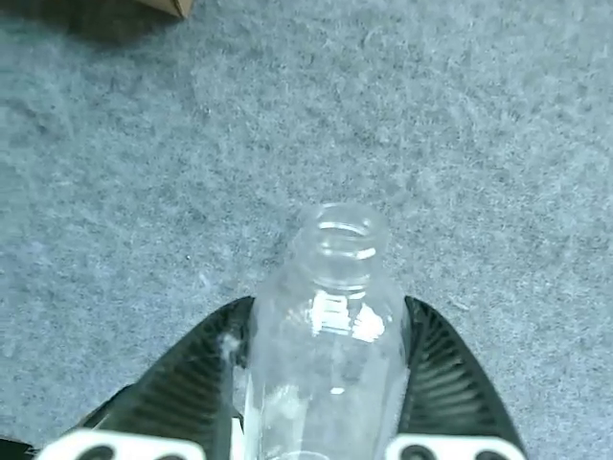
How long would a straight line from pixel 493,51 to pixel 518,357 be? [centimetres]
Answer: 18.0
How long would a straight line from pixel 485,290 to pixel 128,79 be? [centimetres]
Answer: 22.5
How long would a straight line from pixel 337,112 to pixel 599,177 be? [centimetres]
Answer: 15.8
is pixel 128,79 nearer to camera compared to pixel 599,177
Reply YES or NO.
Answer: YES
